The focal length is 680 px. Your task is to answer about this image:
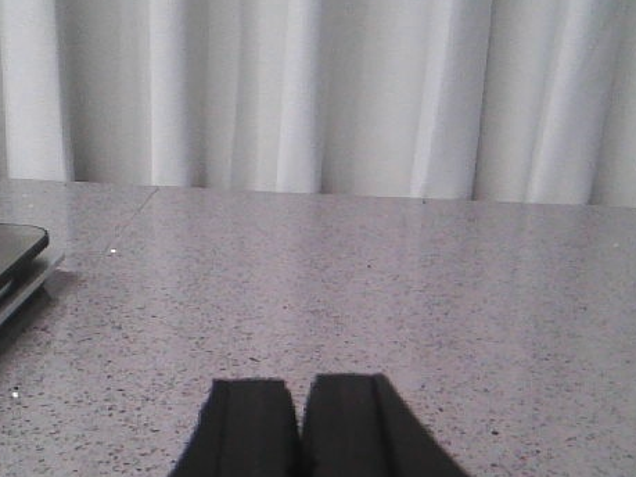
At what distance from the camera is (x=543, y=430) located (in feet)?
1.074

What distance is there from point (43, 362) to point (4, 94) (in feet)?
1.437

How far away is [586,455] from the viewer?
0.312 meters

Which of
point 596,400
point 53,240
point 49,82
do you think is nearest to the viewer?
point 596,400

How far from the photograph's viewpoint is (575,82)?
0.697 metres

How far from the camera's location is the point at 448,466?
8.0 centimetres

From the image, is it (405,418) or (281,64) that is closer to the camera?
(405,418)

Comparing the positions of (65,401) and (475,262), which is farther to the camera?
(475,262)

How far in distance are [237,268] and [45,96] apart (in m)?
0.323

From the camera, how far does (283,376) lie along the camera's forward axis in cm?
35.4

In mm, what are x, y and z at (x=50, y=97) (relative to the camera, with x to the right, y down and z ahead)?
(-268, -141, 676)

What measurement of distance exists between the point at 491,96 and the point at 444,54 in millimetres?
73

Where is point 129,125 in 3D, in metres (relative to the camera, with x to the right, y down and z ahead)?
(-0.199, -0.119, 0.713)

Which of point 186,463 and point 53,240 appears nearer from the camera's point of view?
point 186,463

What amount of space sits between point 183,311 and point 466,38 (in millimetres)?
420

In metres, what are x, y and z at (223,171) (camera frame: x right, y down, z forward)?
(-0.101, -0.072, 0.729)

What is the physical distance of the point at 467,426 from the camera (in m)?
0.325

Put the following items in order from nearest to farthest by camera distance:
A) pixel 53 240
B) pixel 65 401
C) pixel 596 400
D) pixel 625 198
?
pixel 65 401
pixel 596 400
pixel 53 240
pixel 625 198

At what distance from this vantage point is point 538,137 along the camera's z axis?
0.723 m

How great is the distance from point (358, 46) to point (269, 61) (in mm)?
90

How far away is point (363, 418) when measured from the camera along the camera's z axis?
94 mm

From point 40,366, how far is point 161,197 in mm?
338

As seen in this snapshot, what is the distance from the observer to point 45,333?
0.381 m
